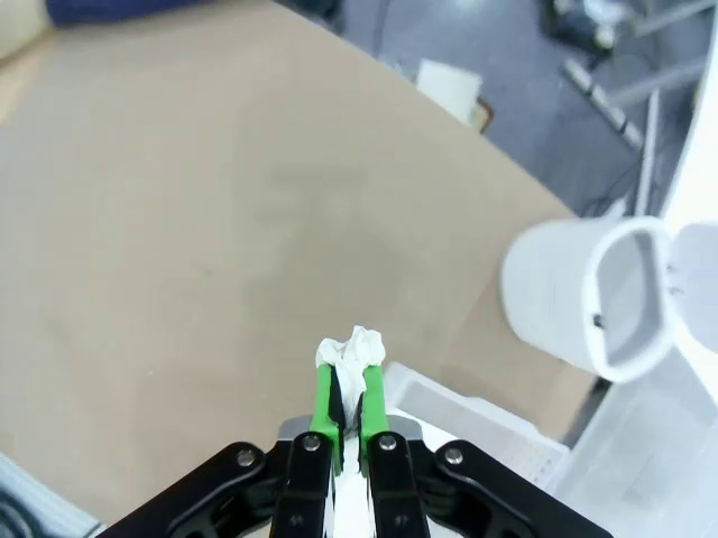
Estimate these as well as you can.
The surface at [48, 351] sits 12.9 inches from the camera.
The segment joining the surface at [514, 172] and the surface at [569, 55] has a length of 53.8 inches.
The depth of the surface at [569, 55] exceeds that of the surface at [594, 256] by 40.7 inches.
The depth of the surface at [473, 63] is 48.9 inches.
The photo places the surface at [514, 172] at a depth of 15.5 inches.
